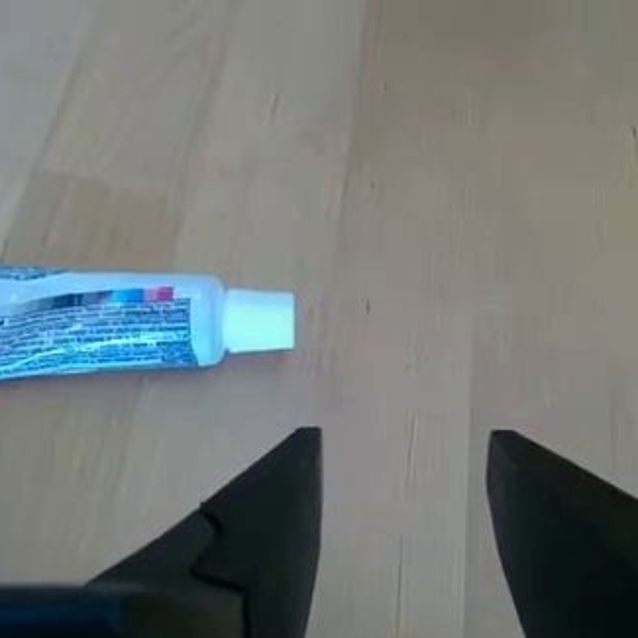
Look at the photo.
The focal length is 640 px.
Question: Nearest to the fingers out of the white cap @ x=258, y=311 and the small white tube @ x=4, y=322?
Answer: The white cap

